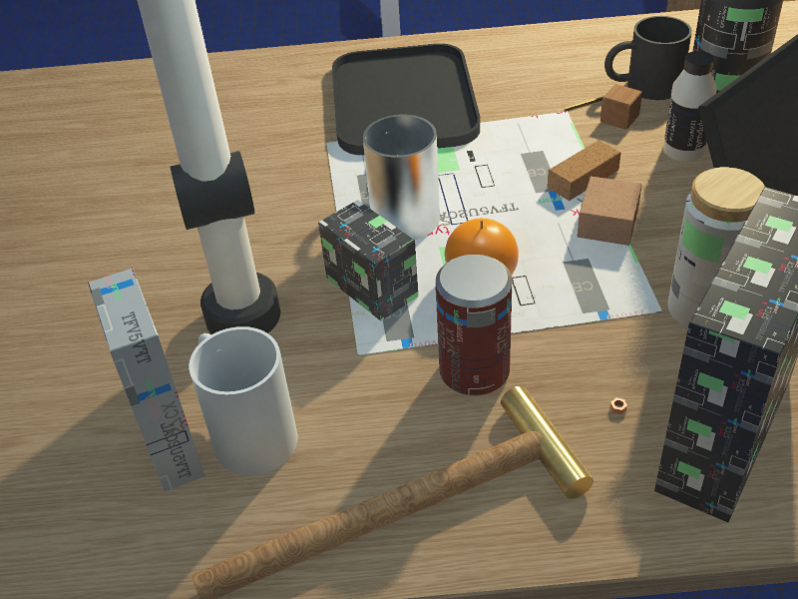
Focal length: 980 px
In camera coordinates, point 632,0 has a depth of 323.2 centimetres.
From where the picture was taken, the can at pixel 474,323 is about 83.4 centimetres away.
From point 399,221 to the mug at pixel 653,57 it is 40.2 centimetres.
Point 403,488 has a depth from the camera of 80.6 centimetres.
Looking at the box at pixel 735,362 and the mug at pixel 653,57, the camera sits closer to the box.
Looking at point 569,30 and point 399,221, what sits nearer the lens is point 399,221.
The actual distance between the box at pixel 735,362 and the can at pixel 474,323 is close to 23.1 centimetres.
